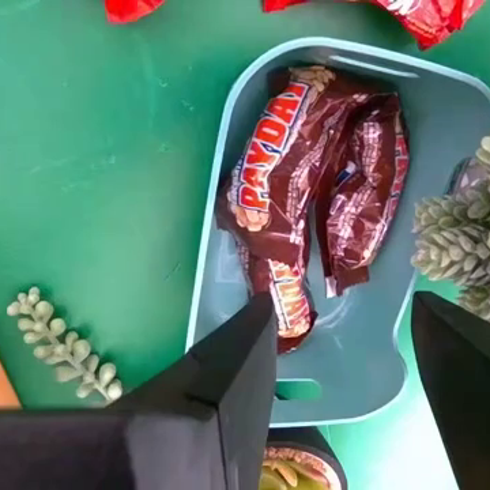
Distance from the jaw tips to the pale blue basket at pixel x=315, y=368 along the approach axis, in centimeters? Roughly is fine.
9cm.
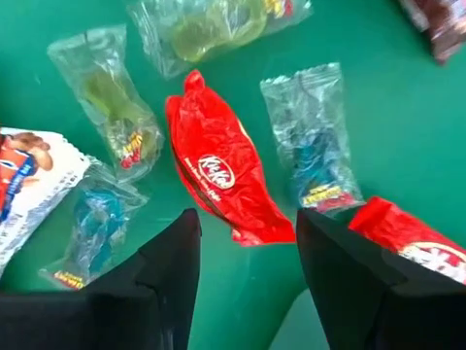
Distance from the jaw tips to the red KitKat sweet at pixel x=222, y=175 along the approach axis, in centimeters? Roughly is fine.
4cm.
